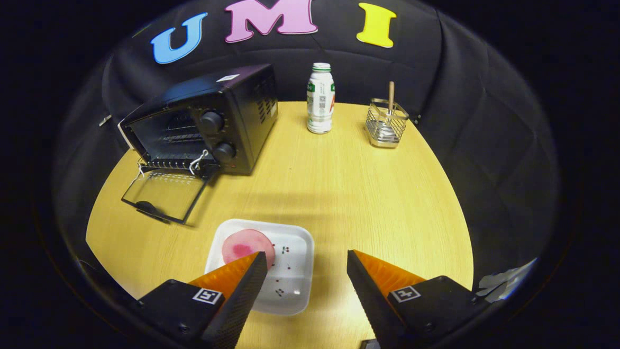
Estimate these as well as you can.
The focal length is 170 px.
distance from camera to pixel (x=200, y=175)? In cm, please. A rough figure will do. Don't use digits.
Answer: twenty-eight centimetres
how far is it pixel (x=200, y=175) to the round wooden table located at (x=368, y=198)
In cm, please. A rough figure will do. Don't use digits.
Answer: thirty-one centimetres
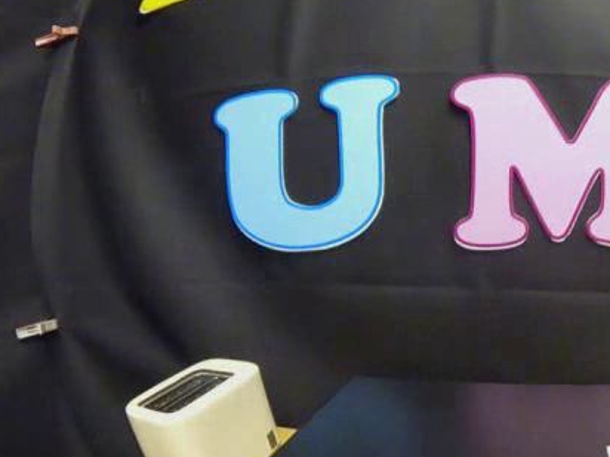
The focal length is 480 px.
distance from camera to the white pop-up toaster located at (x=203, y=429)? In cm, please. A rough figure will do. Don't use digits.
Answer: fifty-six centimetres
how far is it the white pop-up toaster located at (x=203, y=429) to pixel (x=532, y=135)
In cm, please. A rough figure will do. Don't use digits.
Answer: sixty-six centimetres
